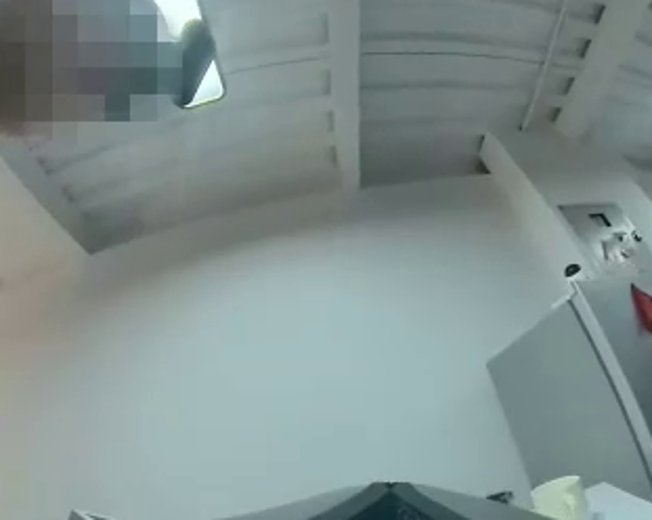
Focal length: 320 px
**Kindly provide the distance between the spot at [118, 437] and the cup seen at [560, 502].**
1.65 m

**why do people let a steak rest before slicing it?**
resting helps the meat hold onto its juices when you cut it.

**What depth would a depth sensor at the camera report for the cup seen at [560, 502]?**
0.29 m

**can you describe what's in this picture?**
it's a tilted view up at a plain pale wall and a beamed ceiling, with a pixelated area next to a bright-screened device at the top left and a grey cabinet-like object on the right.

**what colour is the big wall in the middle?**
white

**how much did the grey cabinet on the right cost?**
can't tell from the photo

